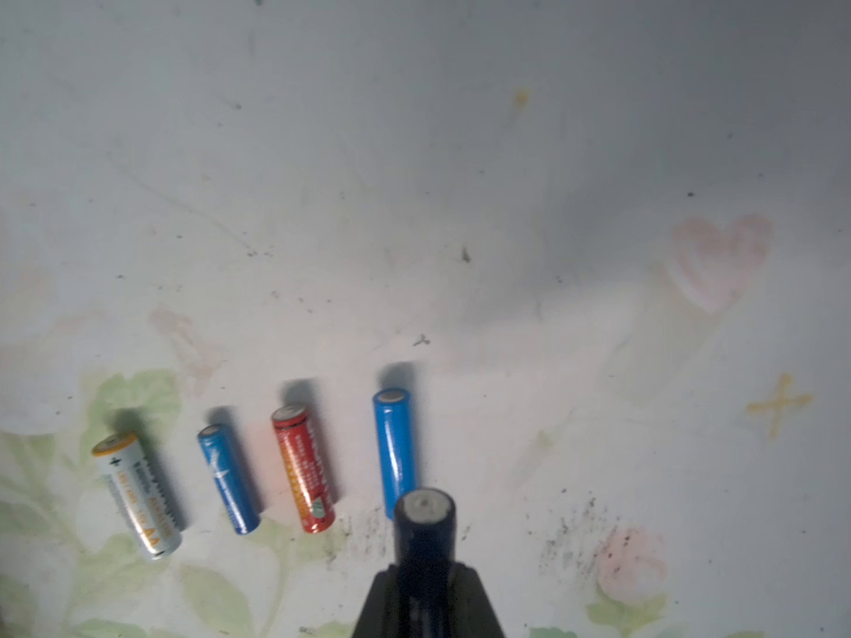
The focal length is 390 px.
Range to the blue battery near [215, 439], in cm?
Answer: ~14.7 centimeters
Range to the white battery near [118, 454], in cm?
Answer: ~14.5 centimeters
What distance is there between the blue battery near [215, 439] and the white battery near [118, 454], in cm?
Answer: ~3.5 centimeters
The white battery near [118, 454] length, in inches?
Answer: ~2.0 inches
